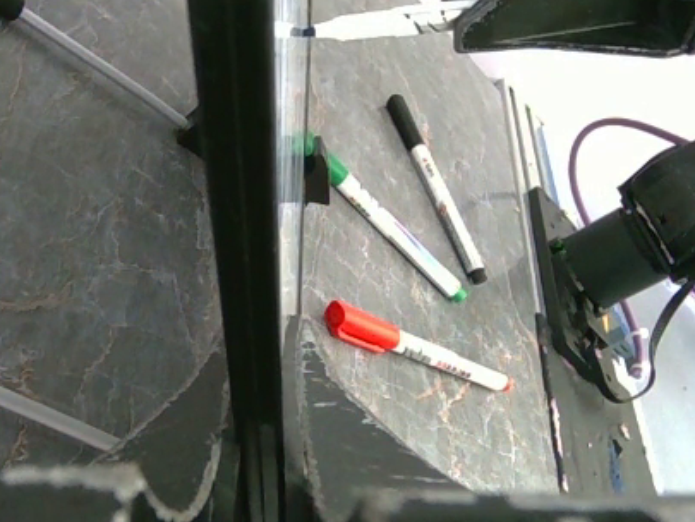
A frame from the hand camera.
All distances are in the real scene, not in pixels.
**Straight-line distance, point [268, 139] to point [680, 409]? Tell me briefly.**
67.8 centimetres or so.

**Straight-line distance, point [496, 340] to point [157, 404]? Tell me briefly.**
26.8 centimetres or so.

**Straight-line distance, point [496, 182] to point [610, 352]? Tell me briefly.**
15.5 centimetres or so.

